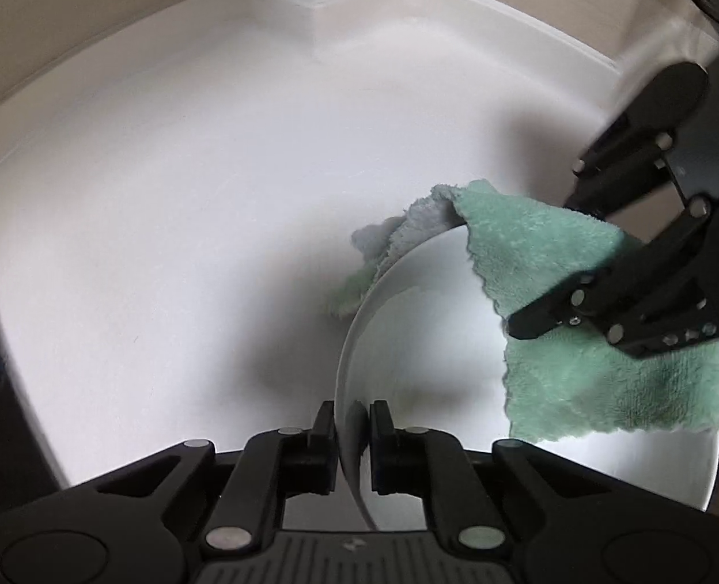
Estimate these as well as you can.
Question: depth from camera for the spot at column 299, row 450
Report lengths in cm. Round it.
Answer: 10 cm

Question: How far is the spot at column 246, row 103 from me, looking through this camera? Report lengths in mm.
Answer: 381 mm

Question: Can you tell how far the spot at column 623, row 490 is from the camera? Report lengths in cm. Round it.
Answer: 6 cm

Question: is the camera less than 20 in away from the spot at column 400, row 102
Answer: yep

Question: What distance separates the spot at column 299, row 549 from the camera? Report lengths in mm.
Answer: 56 mm

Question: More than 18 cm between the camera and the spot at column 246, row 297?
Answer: yep

